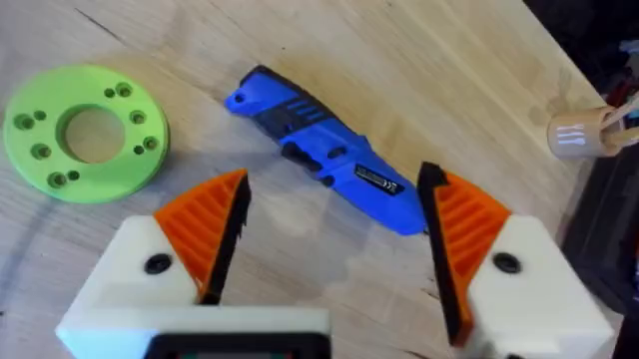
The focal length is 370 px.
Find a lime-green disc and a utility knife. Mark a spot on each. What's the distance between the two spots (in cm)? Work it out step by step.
Lime-green disc: at (86, 130), depth ~ 24.6 cm
Utility knife: at (324, 150), depth ~ 28.7 cm
Offset across the image ~ 16.1 cm
Depth offset = 28.7 - 24.6 = 4.1 cm
Straight-line distance = sqrt(offset across the image**2 + depth offset**2) = sqrt(16.1**2 + 4.1**2) = 16.6 cm
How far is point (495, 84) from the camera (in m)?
0.430
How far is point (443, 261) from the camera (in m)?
0.126
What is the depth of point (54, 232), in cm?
24.0
